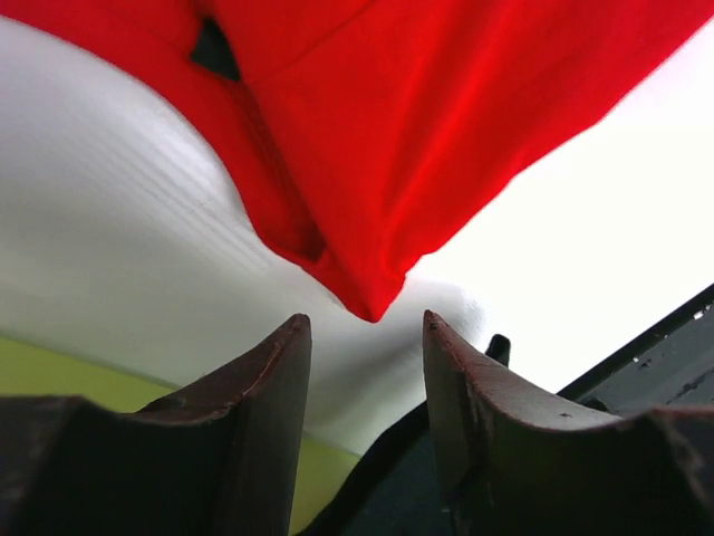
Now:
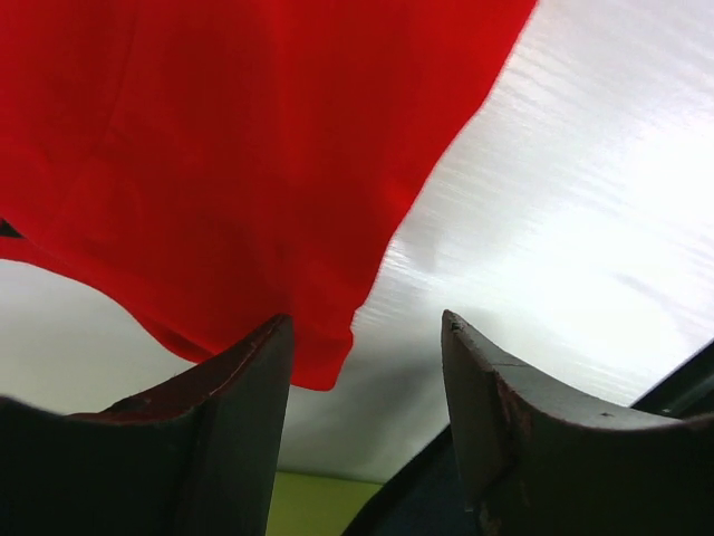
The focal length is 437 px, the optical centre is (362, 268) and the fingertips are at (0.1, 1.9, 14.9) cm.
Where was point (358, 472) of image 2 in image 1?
[320, 432]
